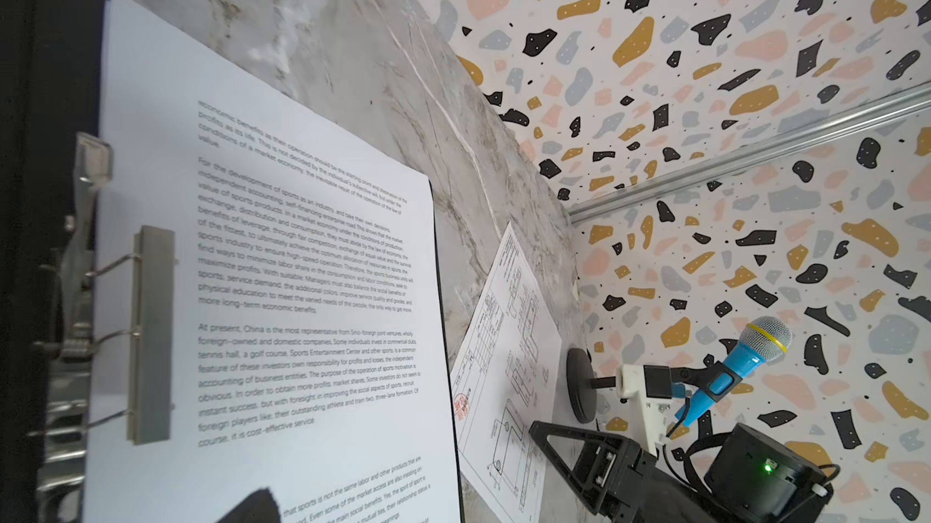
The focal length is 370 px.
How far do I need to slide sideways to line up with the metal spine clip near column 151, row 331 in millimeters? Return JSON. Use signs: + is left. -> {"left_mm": 102}
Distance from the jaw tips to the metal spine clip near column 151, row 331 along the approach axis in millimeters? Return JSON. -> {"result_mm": 44}
